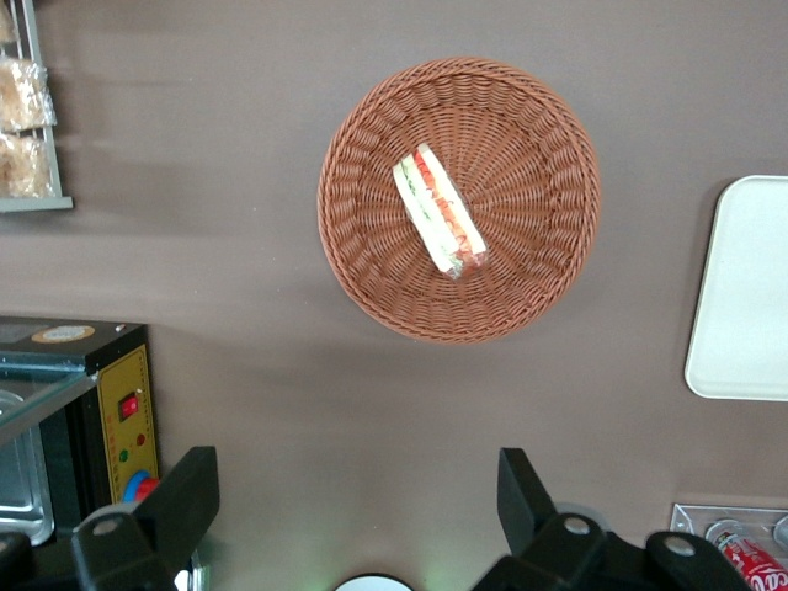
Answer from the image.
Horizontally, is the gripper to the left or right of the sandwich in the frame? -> left
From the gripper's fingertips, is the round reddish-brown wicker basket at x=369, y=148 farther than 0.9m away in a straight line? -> No.
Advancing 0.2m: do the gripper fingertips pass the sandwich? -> No.
